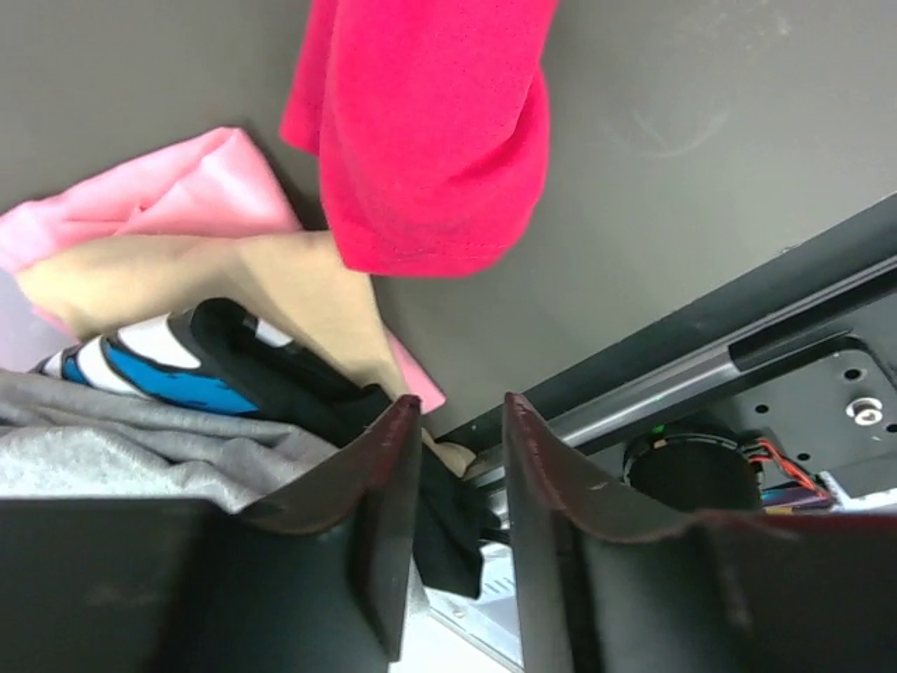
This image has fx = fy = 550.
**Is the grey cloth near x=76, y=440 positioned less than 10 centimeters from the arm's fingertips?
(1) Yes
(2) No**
(2)

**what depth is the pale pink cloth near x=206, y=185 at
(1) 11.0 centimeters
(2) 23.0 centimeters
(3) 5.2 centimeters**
(2)

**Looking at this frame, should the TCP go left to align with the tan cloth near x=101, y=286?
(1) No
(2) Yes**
(2)

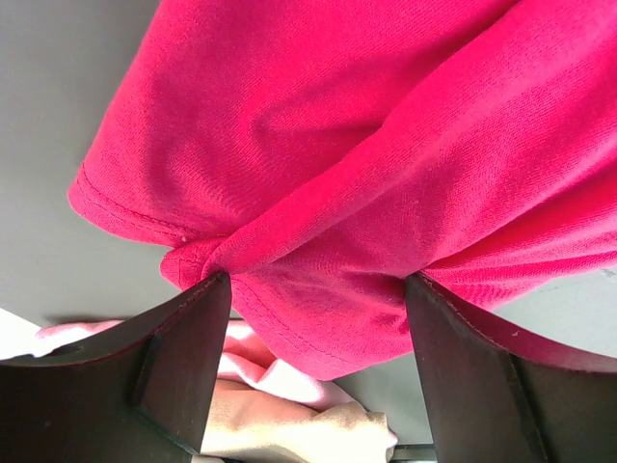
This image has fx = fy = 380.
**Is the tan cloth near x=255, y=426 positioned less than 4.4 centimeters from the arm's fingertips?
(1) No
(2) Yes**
(1)

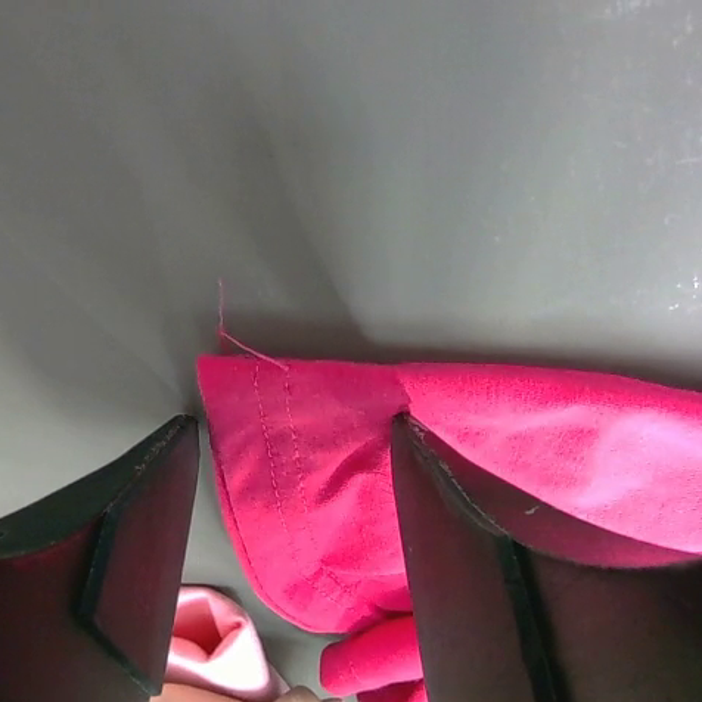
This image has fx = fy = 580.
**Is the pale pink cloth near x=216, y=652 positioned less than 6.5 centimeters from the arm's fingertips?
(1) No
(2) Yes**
(1)

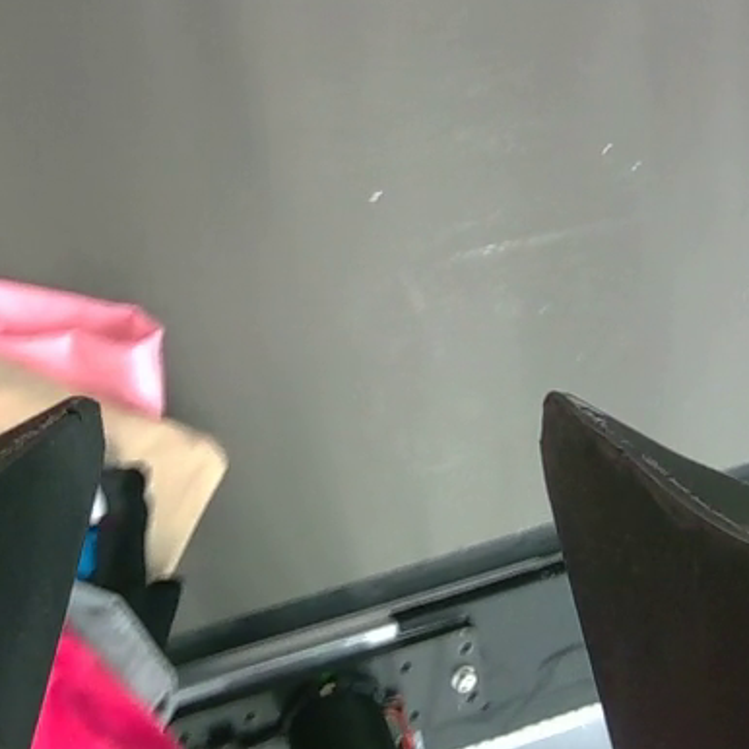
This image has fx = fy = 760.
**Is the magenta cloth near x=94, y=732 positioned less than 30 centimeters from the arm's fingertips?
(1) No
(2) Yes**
(2)

